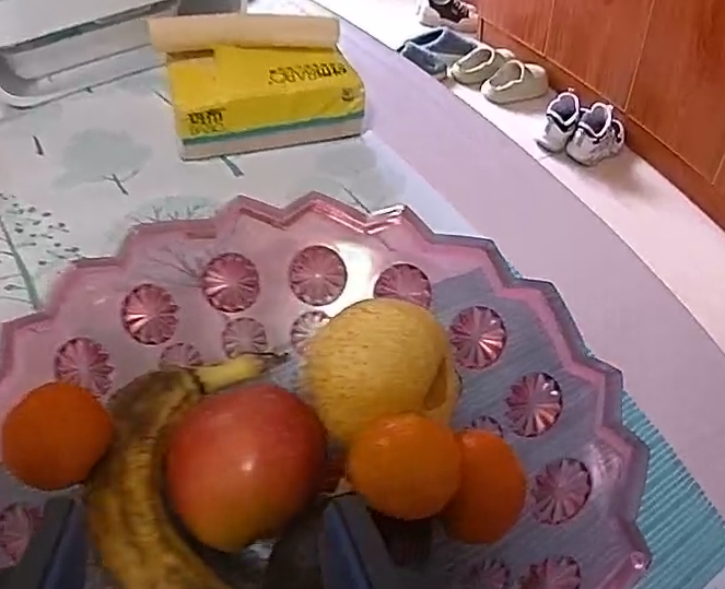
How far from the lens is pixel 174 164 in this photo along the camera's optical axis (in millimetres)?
459

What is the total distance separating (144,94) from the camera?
524 mm

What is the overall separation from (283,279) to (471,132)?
24.9 cm

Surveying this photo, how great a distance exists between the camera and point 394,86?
0.549 metres

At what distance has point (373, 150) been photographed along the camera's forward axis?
1.587 feet

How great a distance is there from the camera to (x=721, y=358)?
1.241ft

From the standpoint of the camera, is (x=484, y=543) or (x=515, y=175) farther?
(x=515, y=175)

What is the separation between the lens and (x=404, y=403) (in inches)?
9.98

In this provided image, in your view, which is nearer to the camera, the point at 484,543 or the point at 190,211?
the point at 484,543

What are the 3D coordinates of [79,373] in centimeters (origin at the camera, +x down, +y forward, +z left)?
(3.5, 27.9, 12.6)

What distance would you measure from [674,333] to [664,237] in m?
1.376

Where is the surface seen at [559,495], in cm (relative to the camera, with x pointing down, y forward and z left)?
(8.0, 26.1, -8.4)

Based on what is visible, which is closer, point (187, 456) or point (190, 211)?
point (187, 456)

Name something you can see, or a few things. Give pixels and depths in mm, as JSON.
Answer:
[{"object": "spotted banana", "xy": [147, 518], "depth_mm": 234}, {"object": "yellow pear", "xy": [376, 365], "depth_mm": 254}, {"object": "pink scalloped fruit bowl", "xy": [584, 496], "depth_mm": 252}, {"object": "red apple", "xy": [245, 463], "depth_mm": 240}]

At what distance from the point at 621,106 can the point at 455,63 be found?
543 millimetres

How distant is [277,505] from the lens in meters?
0.240

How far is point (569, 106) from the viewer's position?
5.914 ft

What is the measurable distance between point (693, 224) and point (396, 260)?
1620mm
